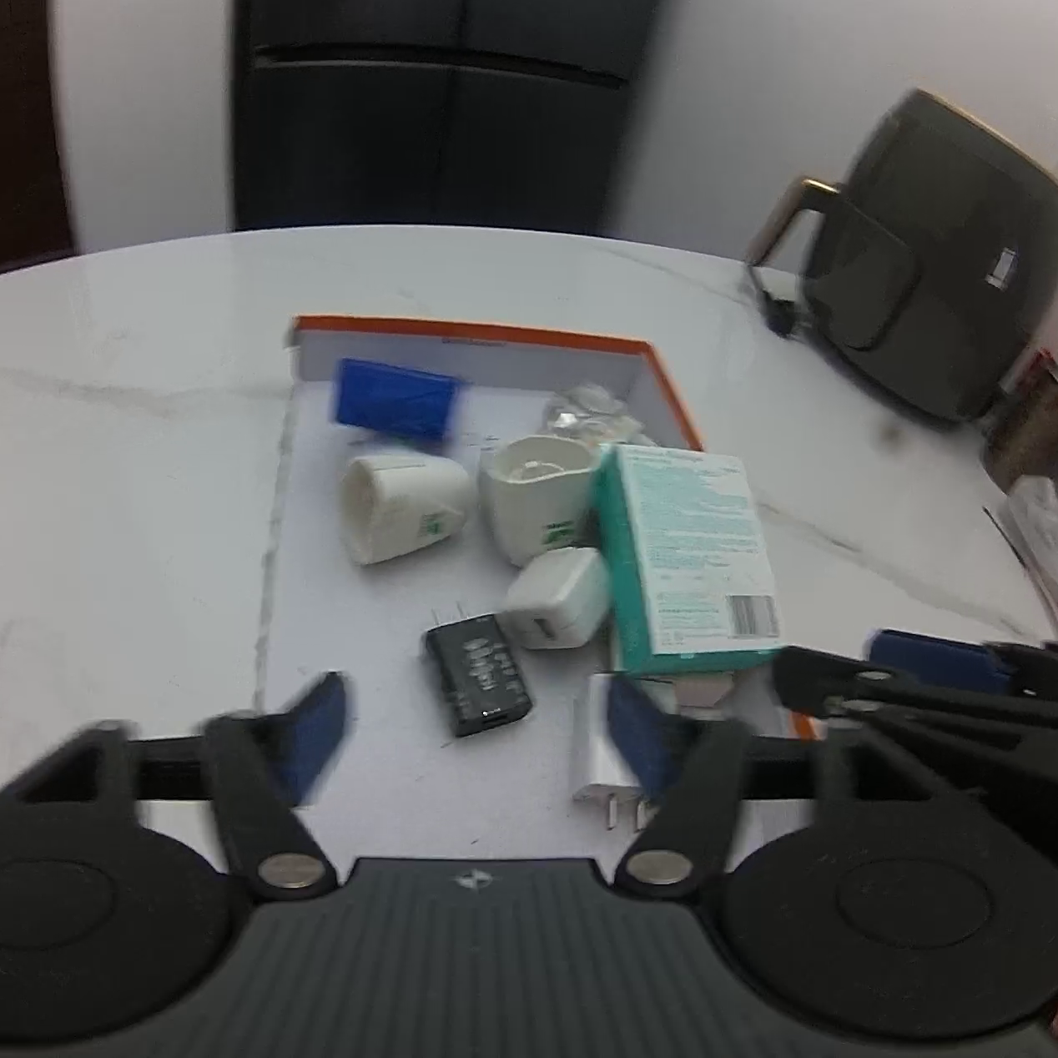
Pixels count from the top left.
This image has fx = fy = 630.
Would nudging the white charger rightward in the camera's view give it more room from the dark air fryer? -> no
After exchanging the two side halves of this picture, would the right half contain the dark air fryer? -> no
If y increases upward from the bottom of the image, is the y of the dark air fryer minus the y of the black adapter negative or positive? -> positive
